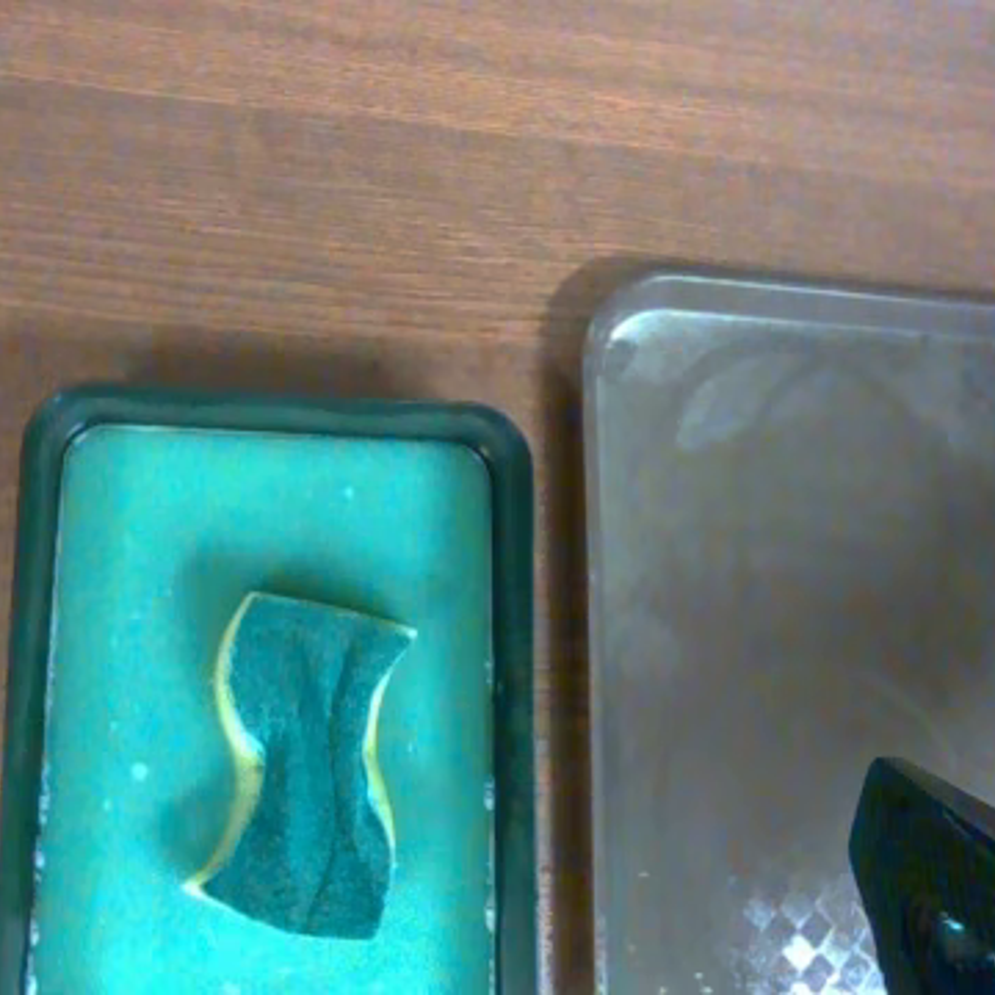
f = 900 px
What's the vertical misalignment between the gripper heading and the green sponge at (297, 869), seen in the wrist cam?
down by 18.6 centimetres
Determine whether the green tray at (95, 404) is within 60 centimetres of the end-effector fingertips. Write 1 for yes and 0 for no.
1
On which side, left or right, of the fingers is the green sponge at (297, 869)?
left
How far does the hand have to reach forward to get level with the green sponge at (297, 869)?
15.7 centimetres
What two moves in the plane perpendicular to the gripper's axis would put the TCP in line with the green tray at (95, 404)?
left by 12.4 centimetres, then down by 4.6 centimetres
